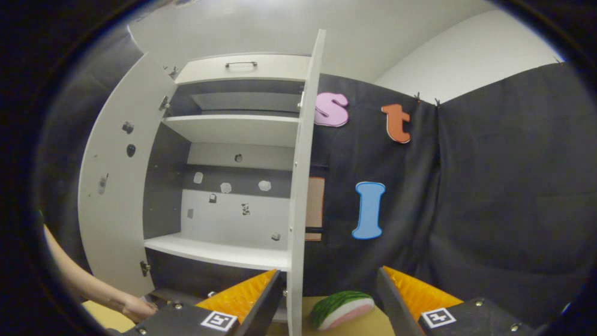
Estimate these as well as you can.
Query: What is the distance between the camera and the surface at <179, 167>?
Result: 66.8 centimeters.
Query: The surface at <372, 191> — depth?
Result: 84.8 centimeters.
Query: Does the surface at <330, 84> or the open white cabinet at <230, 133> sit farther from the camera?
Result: The surface at <330, 84>.
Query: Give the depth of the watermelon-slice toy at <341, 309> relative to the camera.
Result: 50.7 centimeters.
